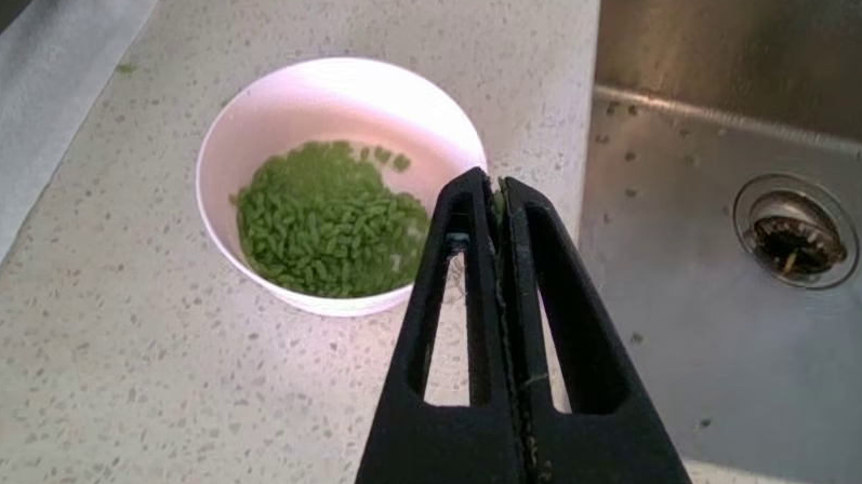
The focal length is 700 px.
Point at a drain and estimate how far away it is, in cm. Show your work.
Pixel: (797, 236)
Edges: (748, 182), (845, 279)
Apparent span = sqrt((845 - 748)**2 + (279 - 182)**2) = 137 px
True span ~ 10.6 cm
Distance from the camera = focal length * true span / apparent span = 700 * 10.6 / 137 = 54.2 cm
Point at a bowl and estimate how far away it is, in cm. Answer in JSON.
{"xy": [345, 98], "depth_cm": 30.6}
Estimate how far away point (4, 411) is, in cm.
26.9
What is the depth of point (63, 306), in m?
0.290
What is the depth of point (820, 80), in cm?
56.6
